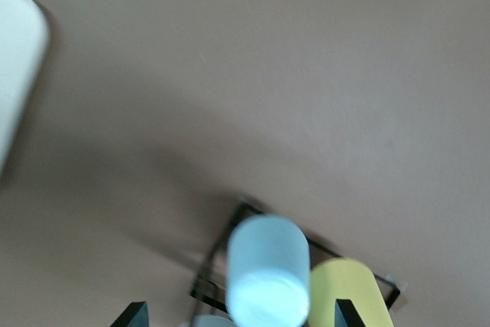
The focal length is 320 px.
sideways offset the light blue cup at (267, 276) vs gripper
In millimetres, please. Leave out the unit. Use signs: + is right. +13
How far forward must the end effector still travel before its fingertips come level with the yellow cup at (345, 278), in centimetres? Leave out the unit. 11.8
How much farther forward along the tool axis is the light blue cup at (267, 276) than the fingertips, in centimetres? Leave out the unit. 5.7
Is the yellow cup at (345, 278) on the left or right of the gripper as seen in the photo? right
